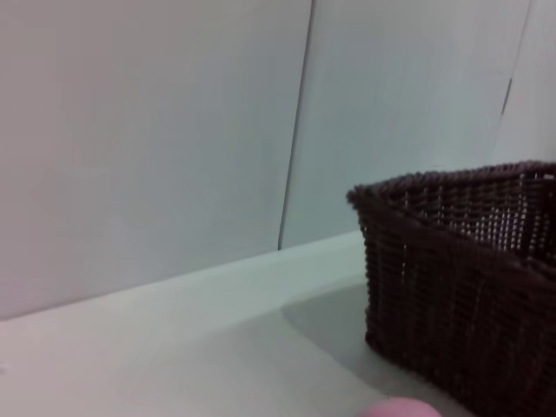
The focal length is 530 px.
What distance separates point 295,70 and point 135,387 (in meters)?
0.316

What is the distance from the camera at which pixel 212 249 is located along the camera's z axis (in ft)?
1.730

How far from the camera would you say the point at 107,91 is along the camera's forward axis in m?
0.401

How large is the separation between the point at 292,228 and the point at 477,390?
0.269 meters

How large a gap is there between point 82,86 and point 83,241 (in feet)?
0.413

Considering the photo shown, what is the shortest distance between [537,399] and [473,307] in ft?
0.222

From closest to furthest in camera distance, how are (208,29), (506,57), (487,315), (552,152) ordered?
(487,315), (208,29), (506,57), (552,152)

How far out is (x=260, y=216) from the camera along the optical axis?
55.2 cm

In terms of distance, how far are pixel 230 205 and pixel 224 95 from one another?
0.359 ft

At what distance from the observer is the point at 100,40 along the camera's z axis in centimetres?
38.5

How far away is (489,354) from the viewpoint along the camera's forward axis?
0.358m

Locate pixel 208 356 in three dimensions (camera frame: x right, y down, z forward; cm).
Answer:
(-4.8, 11.2, 40.6)

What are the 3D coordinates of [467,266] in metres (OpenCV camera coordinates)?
(0.128, 0.036, 0.348)

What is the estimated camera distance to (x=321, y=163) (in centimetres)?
57.9

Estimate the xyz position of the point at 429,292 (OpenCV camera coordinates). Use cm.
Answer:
(11.2, 5.8, 37.7)

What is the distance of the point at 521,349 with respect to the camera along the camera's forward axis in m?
0.338

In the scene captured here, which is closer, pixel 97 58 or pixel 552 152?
pixel 97 58

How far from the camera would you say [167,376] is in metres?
0.379

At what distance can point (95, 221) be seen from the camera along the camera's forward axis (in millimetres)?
434

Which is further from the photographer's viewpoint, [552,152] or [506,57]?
[552,152]

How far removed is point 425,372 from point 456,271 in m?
0.096

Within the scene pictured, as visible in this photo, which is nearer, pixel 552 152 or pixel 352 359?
pixel 352 359

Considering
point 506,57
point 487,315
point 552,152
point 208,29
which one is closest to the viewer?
point 487,315
